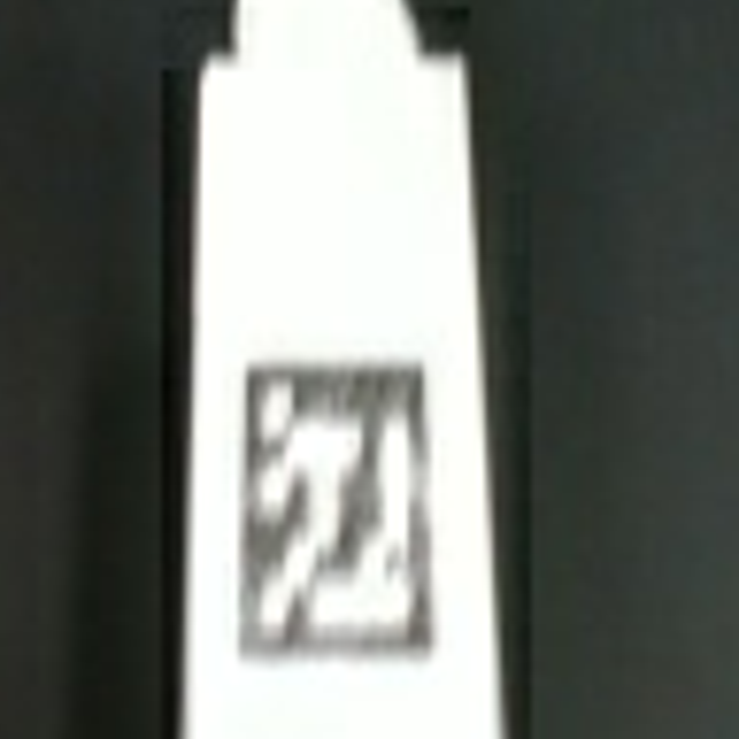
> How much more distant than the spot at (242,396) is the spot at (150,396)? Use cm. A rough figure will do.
3
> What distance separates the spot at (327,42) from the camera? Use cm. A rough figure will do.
14
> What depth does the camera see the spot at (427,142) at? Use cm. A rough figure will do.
13
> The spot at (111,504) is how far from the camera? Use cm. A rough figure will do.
15
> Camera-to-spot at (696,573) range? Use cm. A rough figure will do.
15
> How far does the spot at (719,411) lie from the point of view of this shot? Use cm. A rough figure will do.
16
